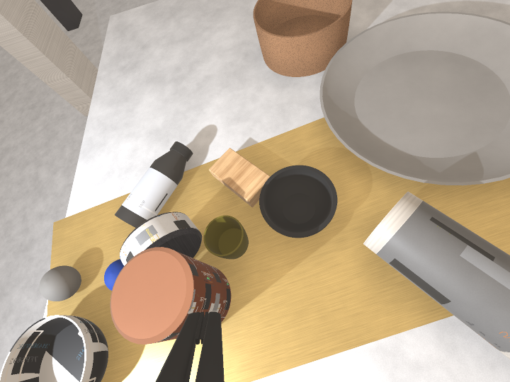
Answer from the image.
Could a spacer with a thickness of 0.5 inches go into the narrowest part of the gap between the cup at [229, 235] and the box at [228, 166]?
Yes

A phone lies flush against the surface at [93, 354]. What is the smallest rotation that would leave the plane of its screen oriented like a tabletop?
88 deg

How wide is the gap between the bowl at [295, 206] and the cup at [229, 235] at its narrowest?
1.0 inches

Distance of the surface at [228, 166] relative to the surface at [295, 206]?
4.0 inches

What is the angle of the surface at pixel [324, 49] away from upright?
2 deg

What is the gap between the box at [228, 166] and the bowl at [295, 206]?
0.2 inches

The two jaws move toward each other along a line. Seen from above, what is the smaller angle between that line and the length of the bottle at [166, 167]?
58 deg

